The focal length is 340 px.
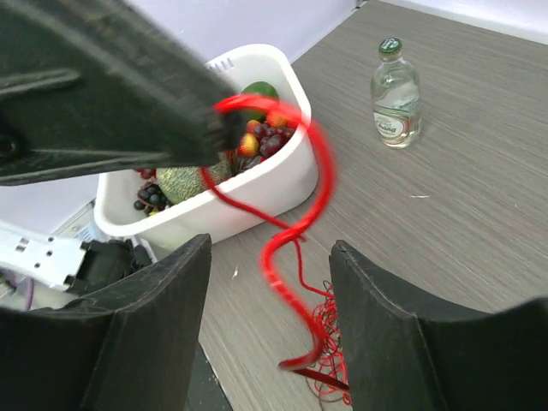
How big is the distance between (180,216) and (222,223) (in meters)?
0.076

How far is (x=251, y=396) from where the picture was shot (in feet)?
1.367

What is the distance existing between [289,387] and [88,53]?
424 mm

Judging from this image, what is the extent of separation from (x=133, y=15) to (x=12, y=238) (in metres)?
0.427

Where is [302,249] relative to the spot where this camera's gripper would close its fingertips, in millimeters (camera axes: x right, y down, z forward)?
(43, 47, 345)

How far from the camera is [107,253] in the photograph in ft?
1.475

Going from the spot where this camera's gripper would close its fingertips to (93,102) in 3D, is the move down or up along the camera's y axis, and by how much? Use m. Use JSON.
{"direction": "up", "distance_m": 0.043}

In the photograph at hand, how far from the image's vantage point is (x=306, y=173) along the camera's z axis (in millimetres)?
477

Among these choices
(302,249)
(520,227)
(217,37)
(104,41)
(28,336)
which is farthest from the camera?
(217,37)

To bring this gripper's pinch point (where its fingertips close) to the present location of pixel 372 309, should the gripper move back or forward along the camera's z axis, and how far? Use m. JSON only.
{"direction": "back", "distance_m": 0.063}

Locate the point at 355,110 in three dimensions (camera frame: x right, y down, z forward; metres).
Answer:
(0.143, -0.167, 0.595)

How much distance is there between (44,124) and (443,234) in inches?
17.45

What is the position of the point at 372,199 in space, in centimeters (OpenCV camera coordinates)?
(14.2, -0.8, 49.4)

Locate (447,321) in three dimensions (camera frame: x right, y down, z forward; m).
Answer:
(0.027, 0.018, 0.051)

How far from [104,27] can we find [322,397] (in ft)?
1.375

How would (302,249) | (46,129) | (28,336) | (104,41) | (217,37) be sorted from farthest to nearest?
(217,37)
(302,249)
(46,129)
(104,41)
(28,336)

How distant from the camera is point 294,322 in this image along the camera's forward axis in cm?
44.4

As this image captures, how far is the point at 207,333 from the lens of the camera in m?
0.483

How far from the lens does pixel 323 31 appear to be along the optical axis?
2.612 feet

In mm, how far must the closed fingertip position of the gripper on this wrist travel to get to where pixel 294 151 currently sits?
274

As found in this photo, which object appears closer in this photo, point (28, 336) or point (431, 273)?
point (28, 336)

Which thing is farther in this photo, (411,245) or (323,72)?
(323,72)

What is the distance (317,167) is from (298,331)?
0.247 meters

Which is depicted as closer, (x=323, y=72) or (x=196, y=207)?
(x=196, y=207)

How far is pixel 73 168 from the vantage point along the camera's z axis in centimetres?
9.6

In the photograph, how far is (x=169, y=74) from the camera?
7.7 centimetres

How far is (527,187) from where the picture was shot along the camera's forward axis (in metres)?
0.421
